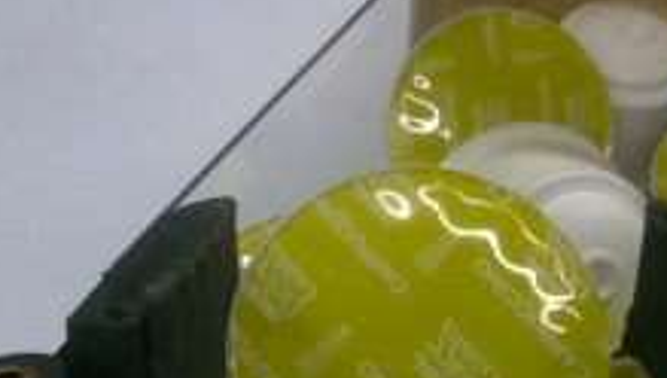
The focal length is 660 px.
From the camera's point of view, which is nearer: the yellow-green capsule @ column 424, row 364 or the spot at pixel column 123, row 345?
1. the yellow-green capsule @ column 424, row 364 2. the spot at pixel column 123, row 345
2. the spot at pixel column 123, row 345
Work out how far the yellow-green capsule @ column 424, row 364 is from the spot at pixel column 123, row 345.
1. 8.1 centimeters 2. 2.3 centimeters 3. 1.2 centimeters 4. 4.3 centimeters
4. 4.3 centimeters
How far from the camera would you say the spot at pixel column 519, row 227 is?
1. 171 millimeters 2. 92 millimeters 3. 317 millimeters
2. 92 millimeters
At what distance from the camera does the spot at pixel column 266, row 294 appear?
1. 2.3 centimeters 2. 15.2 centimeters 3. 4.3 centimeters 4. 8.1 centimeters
4. 8.1 centimeters
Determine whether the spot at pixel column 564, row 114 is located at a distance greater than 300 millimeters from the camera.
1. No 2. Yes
1. No
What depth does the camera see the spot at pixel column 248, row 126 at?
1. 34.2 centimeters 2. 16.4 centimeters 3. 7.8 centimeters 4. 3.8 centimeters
1. 34.2 centimeters
